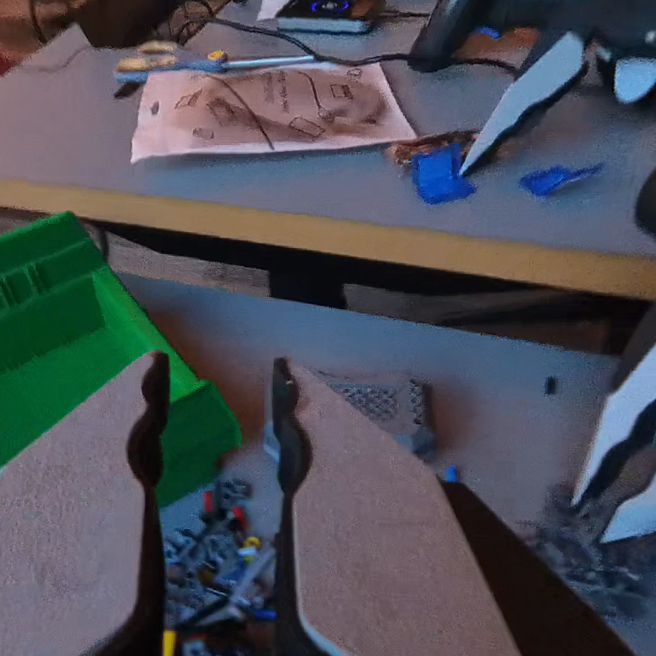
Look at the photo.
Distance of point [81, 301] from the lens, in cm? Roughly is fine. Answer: 46 centimeters
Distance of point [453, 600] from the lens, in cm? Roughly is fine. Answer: 7 centimeters
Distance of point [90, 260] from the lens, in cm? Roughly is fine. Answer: 45 centimeters
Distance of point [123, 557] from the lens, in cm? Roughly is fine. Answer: 7 centimeters
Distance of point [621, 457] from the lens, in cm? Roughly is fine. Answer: 34 centimeters
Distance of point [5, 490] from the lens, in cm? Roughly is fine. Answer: 8 centimeters
